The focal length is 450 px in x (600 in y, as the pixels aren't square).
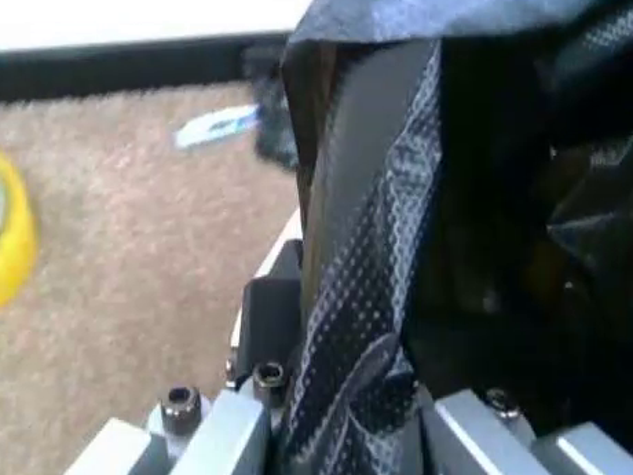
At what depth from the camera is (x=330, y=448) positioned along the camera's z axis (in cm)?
7.7

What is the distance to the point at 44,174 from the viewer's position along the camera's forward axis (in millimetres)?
420

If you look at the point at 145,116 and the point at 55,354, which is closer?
the point at 55,354

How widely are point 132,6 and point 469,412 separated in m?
0.456

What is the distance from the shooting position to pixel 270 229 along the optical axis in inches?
18.55

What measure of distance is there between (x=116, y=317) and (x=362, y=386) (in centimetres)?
36.2

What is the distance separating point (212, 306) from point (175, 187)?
4.28 inches

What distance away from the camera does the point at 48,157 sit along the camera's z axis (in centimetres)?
42.8

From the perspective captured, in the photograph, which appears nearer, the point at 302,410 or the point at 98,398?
the point at 302,410

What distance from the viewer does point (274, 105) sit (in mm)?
538

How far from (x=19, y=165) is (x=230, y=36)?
0.245 m

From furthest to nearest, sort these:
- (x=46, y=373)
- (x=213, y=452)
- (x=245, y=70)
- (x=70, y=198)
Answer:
(x=245, y=70) → (x=70, y=198) → (x=46, y=373) → (x=213, y=452)

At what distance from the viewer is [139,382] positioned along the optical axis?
368 mm

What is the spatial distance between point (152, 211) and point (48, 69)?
0.153 meters

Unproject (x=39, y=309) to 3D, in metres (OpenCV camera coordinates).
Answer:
(-0.245, 0.047, 0.367)

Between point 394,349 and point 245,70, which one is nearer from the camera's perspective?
point 394,349

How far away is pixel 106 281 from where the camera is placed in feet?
1.297

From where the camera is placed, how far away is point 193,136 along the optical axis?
49.0cm

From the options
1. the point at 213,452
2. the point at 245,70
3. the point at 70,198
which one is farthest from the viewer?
the point at 245,70

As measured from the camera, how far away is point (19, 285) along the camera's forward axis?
367 millimetres

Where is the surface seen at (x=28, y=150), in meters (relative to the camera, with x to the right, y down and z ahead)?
(-0.292, -0.066, 0.425)

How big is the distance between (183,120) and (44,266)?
0.622ft

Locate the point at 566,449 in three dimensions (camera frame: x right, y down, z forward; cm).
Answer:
(4.2, 2.7, 7.9)
